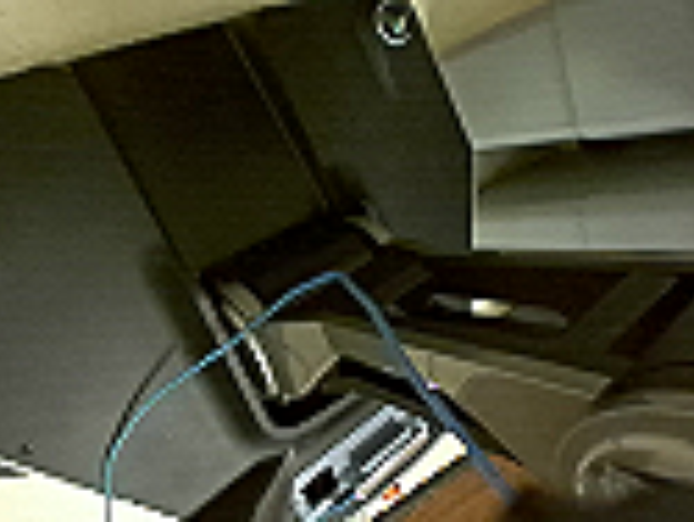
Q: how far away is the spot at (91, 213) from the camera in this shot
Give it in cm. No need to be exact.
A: 46 cm
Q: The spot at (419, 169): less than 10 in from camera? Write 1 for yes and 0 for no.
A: 0
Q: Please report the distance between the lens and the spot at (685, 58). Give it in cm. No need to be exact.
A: 58 cm
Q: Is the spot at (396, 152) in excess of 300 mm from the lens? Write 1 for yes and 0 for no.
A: 1
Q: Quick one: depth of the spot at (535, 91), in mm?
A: 776 mm
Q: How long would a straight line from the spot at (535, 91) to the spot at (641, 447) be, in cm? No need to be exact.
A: 74 cm
